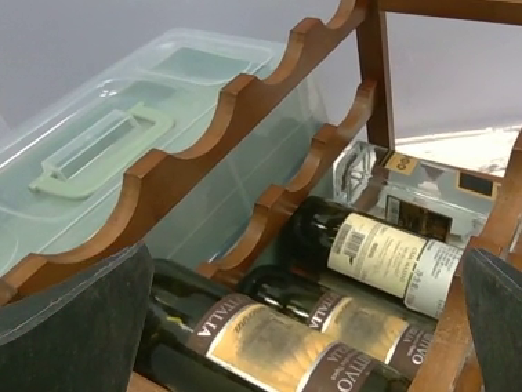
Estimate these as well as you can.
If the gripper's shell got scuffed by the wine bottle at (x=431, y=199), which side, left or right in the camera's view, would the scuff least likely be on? left
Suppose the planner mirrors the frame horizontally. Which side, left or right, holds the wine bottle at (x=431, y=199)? left
